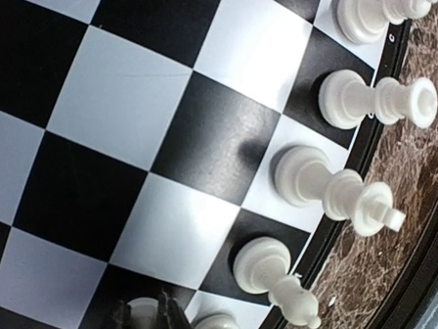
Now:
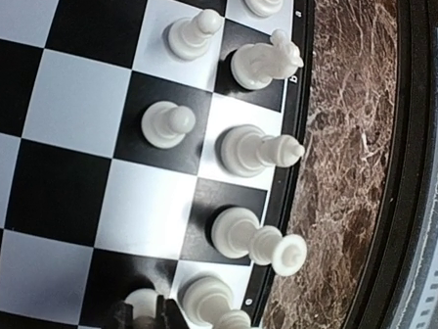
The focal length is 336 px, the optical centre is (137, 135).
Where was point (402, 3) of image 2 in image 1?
out of view
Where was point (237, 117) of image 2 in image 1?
out of view
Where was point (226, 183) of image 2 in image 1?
[339, 45]
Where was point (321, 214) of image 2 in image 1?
[406, 134]
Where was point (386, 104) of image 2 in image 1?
out of view
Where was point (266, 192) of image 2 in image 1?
[373, 72]
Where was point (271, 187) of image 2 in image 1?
[378, 69]
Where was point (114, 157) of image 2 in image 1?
out of view
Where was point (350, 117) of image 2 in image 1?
out of view
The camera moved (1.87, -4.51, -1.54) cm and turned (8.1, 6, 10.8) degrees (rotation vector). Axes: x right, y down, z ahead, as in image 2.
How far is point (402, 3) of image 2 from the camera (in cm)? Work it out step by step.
In image 1: out of view, so can't triangulate
Estimated depth ≈ 17.5 cm
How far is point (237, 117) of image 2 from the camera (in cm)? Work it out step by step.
In image 1: out of view, so can't triangulate
Estimated depth ≈ 12.4 cm
